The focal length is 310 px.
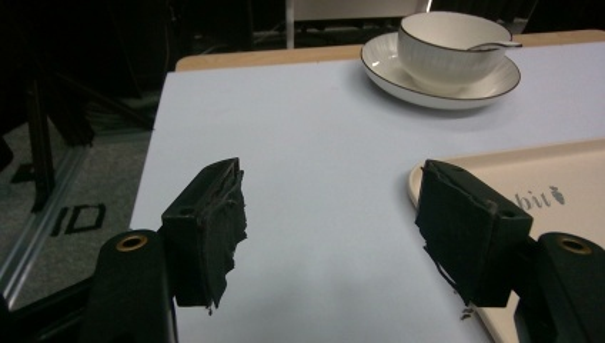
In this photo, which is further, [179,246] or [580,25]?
[580,25]

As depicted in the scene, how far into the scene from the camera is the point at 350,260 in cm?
21.0

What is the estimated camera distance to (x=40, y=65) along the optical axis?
3.377 feet

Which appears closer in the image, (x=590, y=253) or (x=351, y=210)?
(x=590, y=253)

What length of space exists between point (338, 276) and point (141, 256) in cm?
15.7

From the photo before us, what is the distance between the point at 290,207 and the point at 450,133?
189 millimetres

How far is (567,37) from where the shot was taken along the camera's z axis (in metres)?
0.57

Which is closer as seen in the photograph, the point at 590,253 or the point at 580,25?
the point at 590,253

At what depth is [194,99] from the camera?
0.36 meters

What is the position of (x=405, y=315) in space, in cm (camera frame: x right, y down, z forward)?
(6.2, 8.5, 18.4)

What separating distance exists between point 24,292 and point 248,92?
0.94 metres

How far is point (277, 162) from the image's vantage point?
28.0cm

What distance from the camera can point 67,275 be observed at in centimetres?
88.0

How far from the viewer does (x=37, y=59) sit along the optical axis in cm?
102.2

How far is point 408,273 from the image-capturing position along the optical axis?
8.01 inches

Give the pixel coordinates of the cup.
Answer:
(450,46)

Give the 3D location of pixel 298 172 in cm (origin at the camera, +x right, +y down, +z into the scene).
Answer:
(-0.3, 0.0, 27.1)

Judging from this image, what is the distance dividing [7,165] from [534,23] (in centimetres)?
224.5
